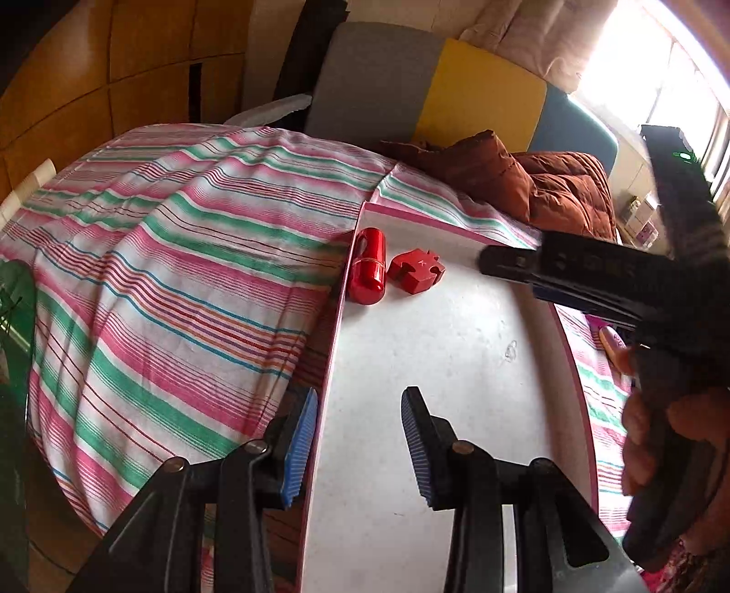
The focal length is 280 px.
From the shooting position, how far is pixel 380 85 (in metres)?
0.674

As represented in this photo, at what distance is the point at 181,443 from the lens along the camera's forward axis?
121mm

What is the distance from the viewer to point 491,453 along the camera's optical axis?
15.0 centimetres

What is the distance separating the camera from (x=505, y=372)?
0.624 feet

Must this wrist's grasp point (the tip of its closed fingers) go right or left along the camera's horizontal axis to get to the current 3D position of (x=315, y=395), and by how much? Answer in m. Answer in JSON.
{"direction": "left", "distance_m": 0.018}

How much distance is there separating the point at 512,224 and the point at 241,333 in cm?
39.2

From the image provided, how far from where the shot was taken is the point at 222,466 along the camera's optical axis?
0.065m

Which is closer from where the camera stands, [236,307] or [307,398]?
[307,398]

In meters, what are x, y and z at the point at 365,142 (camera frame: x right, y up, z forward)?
(0.023, 0.602, 0.824)

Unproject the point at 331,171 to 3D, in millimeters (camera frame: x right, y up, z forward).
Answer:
(-36, 191, 328)

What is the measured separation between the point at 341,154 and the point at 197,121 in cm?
91.7

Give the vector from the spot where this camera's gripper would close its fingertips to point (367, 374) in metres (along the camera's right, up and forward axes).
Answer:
(0.005, 0.001, 0.039)

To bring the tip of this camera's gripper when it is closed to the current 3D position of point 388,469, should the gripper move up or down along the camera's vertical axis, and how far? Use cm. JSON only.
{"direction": "down", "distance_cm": 4.7}

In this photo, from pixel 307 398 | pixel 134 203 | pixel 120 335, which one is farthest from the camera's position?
pixel 134 203

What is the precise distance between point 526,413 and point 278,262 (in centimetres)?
22.4

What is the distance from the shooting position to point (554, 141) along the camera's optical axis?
629mm

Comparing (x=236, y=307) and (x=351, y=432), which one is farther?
(x=236, y=307)

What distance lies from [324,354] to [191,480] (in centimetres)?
11.6

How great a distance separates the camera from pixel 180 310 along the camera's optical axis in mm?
174

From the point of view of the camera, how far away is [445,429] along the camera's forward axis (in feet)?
0.288

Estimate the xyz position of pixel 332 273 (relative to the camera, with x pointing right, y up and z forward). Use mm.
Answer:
(-21, 36, 219)

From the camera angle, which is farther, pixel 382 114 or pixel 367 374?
pixel 382 114

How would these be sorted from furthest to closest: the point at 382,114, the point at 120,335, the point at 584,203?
1. the point at 382,114
2. the point at 584,203
3. the point at 120,335

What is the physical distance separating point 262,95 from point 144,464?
1444 mm

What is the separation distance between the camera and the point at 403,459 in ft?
0.463

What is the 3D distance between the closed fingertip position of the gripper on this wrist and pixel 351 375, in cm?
3.6

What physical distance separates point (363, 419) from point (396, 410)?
0.021m
